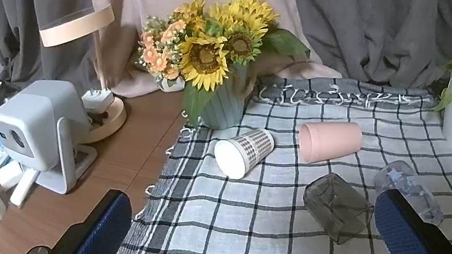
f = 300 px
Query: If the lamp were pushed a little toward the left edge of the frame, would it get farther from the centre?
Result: yes
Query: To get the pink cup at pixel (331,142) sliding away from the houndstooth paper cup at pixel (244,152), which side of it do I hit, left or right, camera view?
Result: left
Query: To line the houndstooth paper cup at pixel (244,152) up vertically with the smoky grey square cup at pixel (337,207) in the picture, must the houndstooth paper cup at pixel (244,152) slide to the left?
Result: no
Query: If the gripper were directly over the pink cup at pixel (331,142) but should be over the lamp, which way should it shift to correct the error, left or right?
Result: left
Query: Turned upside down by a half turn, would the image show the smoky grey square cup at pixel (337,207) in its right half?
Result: no
